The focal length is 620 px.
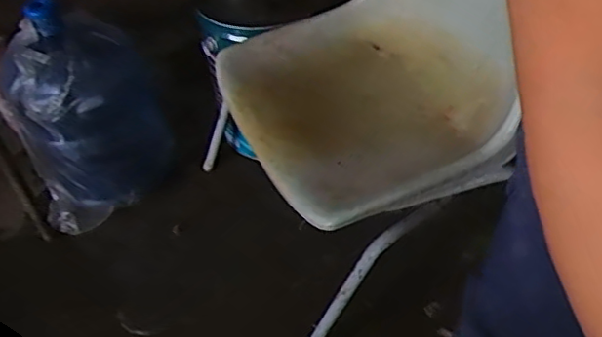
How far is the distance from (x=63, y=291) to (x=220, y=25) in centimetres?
59.7

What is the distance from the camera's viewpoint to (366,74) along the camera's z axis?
1124 millimetres

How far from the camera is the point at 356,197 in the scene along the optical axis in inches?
36.52

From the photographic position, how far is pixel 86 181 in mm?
1245

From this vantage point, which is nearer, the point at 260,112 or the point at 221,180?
the point at 260,112

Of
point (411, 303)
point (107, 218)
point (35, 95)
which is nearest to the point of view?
point (35, 95)

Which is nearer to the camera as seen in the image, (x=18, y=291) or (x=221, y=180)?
(x=18, y=291)

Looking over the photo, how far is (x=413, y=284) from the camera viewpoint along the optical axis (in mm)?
1204

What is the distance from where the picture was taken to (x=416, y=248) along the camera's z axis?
1.173 m

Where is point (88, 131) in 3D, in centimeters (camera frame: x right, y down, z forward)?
(-39.6, -7.0, 116.0)

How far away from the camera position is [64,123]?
1136 mm

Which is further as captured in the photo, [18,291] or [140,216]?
[140,216]

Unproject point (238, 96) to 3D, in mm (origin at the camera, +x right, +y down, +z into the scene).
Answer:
(-105, -120, 1039)

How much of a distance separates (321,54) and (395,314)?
52.1cm

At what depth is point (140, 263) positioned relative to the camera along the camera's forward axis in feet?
4.394

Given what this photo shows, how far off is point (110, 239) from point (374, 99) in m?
0.652

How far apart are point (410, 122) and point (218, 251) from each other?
1.647 feet

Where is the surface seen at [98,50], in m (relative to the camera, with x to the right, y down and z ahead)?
(-0.402, -0.235, 1.230)

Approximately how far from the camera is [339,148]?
102.5cm

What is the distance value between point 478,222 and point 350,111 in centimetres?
36.3

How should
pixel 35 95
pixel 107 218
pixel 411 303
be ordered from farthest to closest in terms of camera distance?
pixel 107 218 > pixel 411 303 > pixel 35 95

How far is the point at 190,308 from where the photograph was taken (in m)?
1.205

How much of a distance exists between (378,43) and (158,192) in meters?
0.590
